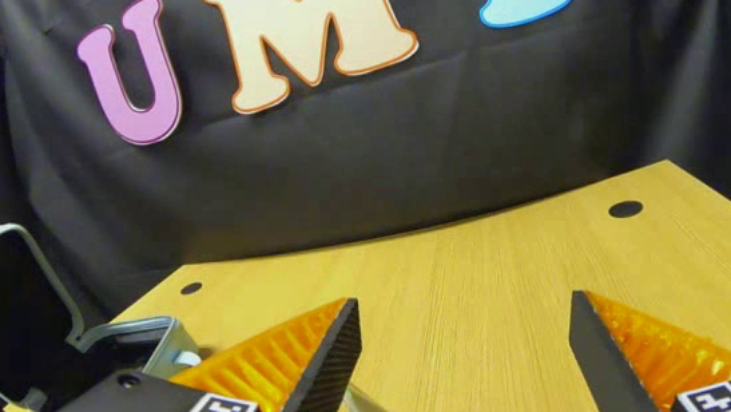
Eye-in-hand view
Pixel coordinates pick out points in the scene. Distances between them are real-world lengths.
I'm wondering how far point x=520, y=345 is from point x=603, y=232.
25.5 cm

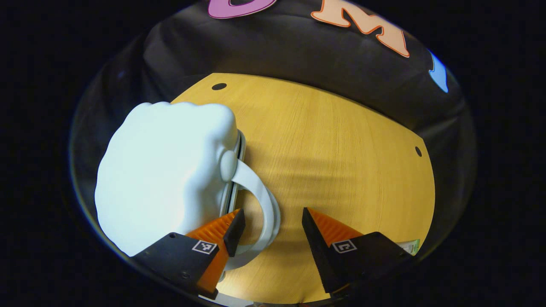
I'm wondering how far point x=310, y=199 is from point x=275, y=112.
25.8 cm

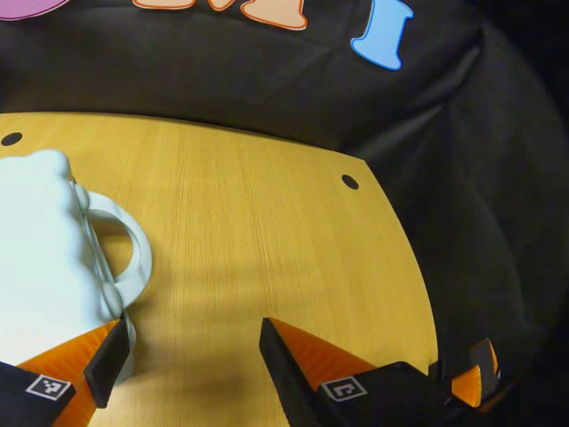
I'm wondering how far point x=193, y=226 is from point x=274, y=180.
21.7 cm

